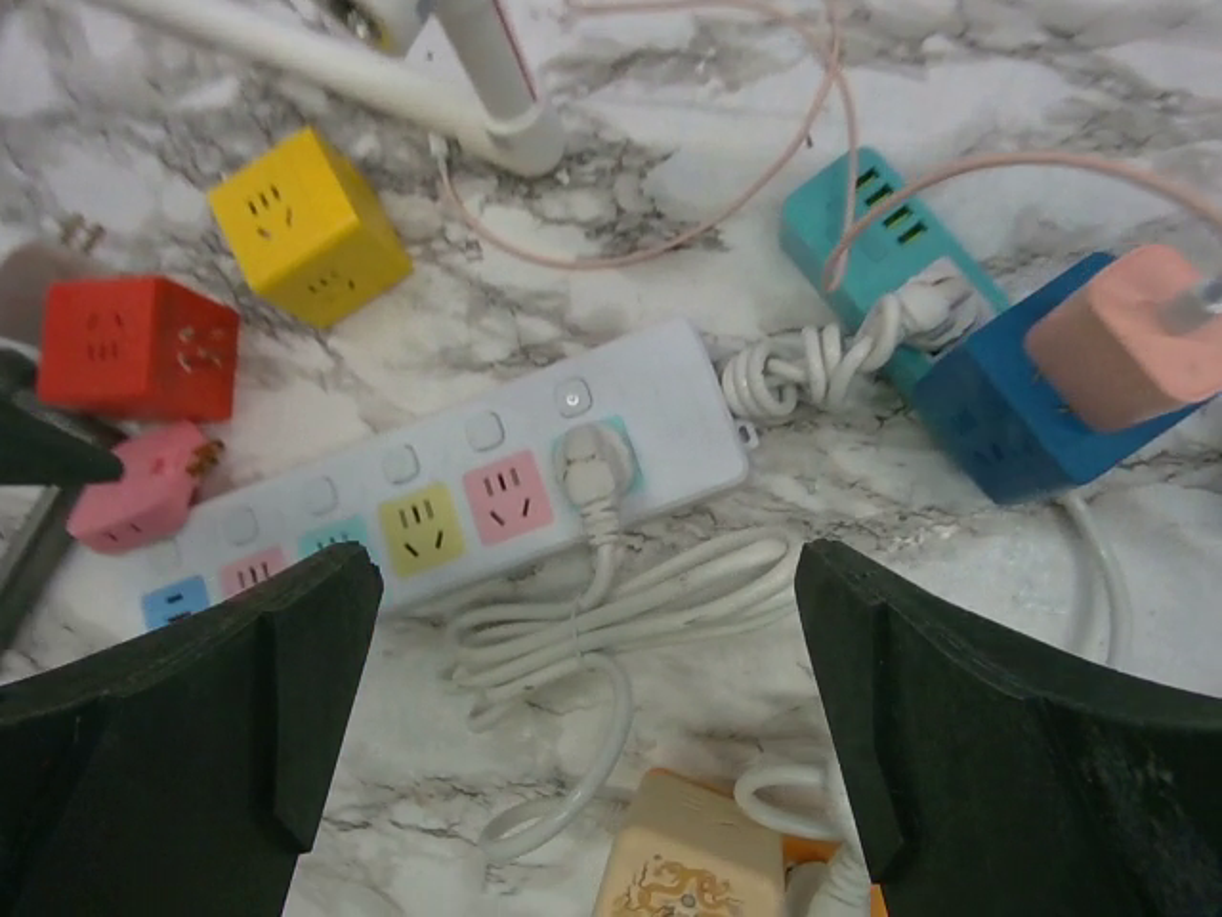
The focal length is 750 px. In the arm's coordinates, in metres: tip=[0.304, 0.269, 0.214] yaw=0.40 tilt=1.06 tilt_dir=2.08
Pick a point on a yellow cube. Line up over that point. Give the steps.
Yellow cube: pixel (312, 237)
Spot straight below the gripper: (670, 577)
Gap right in the image ≈ -0.153 m
Gap up in the image ≈ 0.148 m
Image right, in the arm's axes = (cos(yaw), sin(yaw)) = (cos(0.40), sin(0.40)) = (0.921, 0.389)
Image up, in the arm's axes = (-sin(yaw), cos(yaw)) = (-0.389, 0.921)
Move = gap right × image right + gap up × image up = -0.153 × (0.921, 0.389) + 0.148 × (-0.389, 0.921) = (-0.198, 0.077) m
Goal = tip + move = (0.304, 0.269) + (-0.198, 0.077) = (0.106, 0.346) m
Distance to move = √((-0.198)² + 0.077²) = 0.212 m
Lined up to begin with (within 0.02 m)? 0.212 ≥ 0.02, so no
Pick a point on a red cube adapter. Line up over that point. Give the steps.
Red cube adapter: pixel (138, 348)
Spot straight below the gripper: (670, 577)
Gap right in the image ≈ -0.236 m
Gap up in the image ≈ 0.103 m
Image right, in the arm's axes = (cos(yaw), sin(yaw)) = (cos(0.40), sin(0.40)) = (0.921, 0.389)
Image up, in the arm's axes = (-sin(yaw), cos(yaw)) = (-0.389, 0.921)
Move = gap right × image right + gap up × image up = -0.236 × (0.921, 0.389) + 0.103 × (-0.389, 0.921) = (-0.257, 0.003) m
Goal = tip + move = (0.304, 0.269) + (-0.257, 0.003) = (0.047, 0.272) m
Distance to move = √((-0.257)² + 0.003²) = 0.257 m
Lined up to begin with (within 0.02 m)? 0.257 ≥ 0.02, so no
